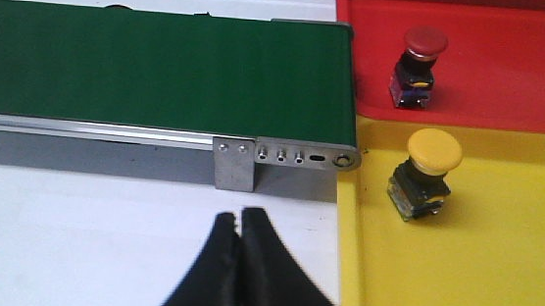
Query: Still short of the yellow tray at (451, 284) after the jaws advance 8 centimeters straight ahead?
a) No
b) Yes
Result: b
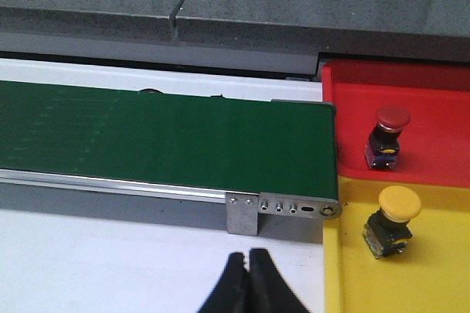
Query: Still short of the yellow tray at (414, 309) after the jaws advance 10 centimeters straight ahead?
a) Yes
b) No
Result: a
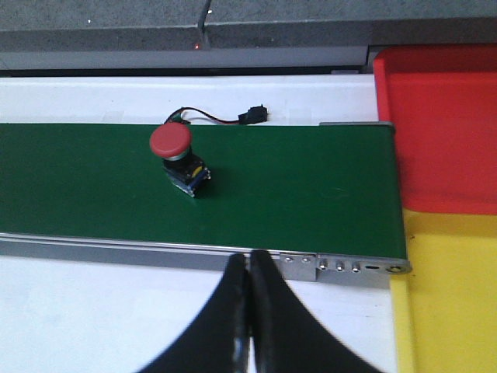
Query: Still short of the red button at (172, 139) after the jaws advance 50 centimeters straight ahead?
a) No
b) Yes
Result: a
